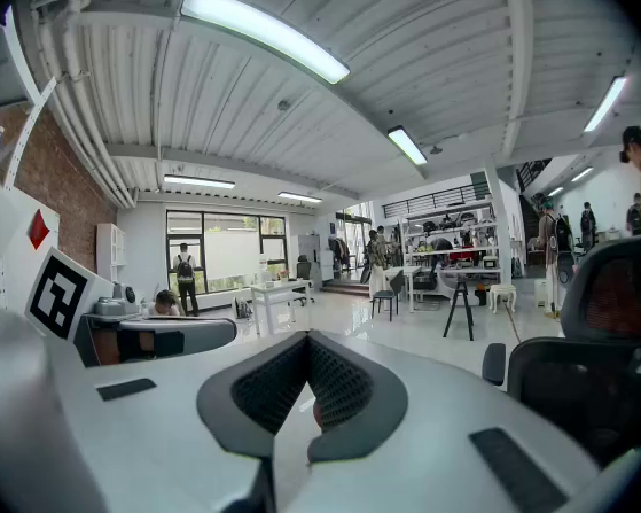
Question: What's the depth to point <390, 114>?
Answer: 1.77m

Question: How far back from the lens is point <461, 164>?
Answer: 2.93m

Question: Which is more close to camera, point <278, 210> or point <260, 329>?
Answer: point <260, 329>

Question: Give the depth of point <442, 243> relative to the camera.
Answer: 3.49m

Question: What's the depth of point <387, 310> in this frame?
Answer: 3.19m

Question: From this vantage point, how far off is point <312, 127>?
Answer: 1.99m

